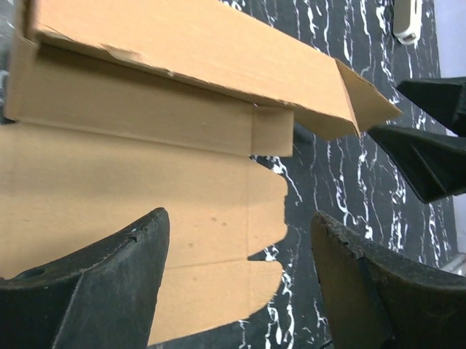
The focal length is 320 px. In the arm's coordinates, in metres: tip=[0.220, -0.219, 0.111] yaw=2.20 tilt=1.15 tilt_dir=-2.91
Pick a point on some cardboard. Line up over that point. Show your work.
Cardboard: pixel (153, 94)
Going straight down, the gripper lands at: (150, 215)
Gap right in the picture: about -0.004 m
Gap up in the picture: about 0.087 m
Picture right, in the arm's axes = (cos(yaw), sin(yaw)) = (cos(2.20), sin(2.20)) = (-0.589, 0.808)
Picture up, in the arm's axes = (-sin(yaw), cos(yaw)) = (-0.808, -0.589)
Move = gap right * picture right + gap up * picture up = -0.004 * (-0.589, 0.808) + 0.087 * (-0.808, -0.589) = (-0.068, -0.054) m
Goal = tip + move = (0.220, -0.219) + (-0.068, -0.054) = (0.152, -0.273) m
Length of the move = sqrt((-0.068)^2 + (-0.054)^2) = 0.087 m
Lined up already (within 0.02 m)? 0.087 >= 0.02, so no
